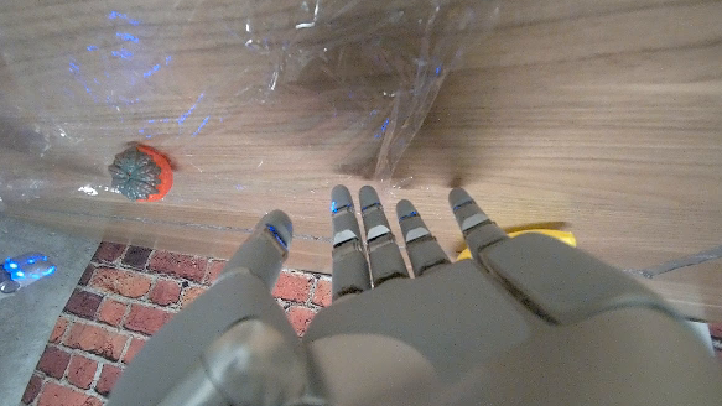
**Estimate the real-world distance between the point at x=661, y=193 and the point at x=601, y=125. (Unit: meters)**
about 0.085 meters

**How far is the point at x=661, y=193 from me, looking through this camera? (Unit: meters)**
about 0.174 meters

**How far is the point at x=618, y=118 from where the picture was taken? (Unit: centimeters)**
about 13.0 centimeters

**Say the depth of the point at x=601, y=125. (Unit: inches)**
about 5.3 inches

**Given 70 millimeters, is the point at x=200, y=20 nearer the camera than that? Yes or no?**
no

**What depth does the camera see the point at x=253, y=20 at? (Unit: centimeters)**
about 11.6 centimeters

